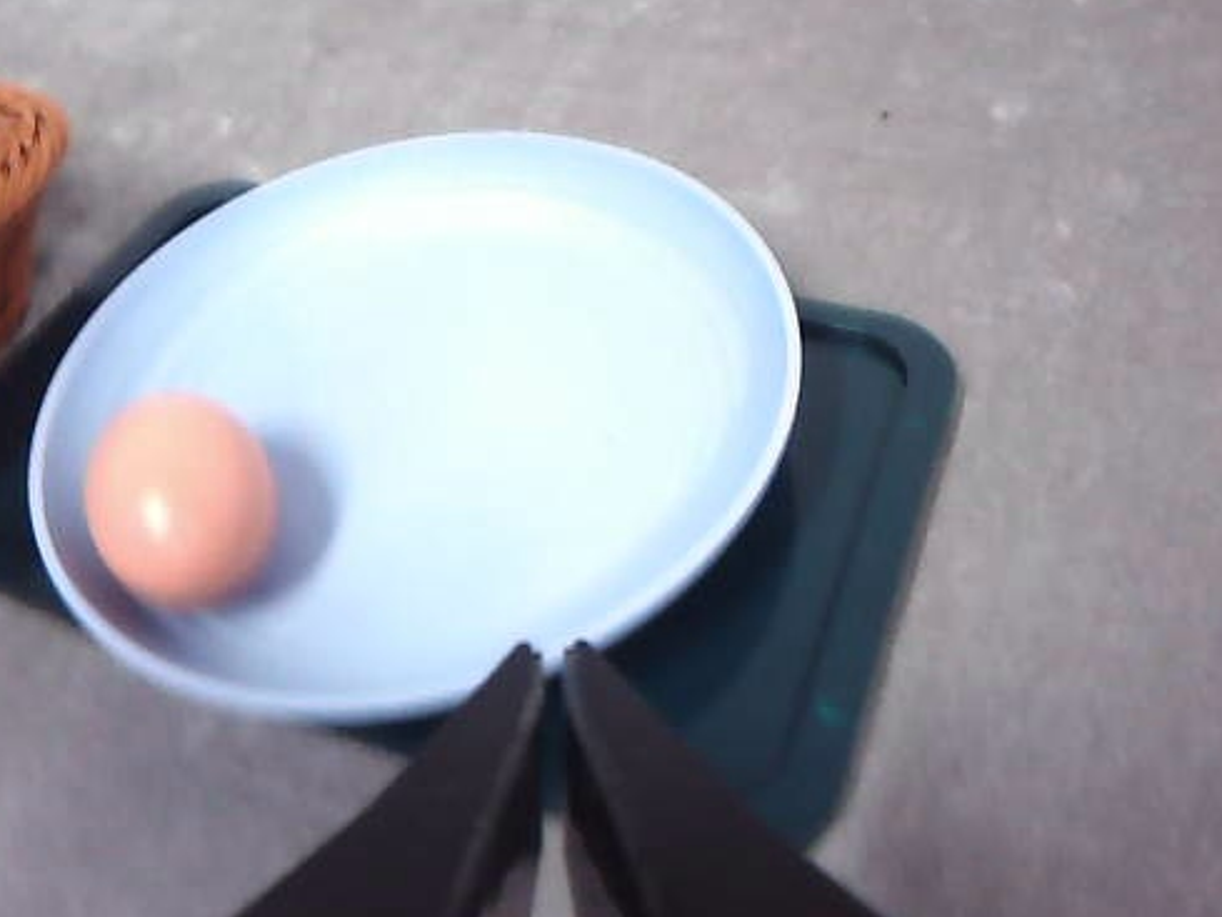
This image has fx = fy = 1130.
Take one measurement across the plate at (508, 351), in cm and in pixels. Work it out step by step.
Physical span ≈ 19.3 cm
Edge pixels: (45, 566), (783, 278)
Apparent span = √((783 - 45)² + (566 - 278)²) = 792 px
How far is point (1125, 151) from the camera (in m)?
0.364
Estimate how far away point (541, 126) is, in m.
0.412
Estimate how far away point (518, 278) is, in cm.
34.0
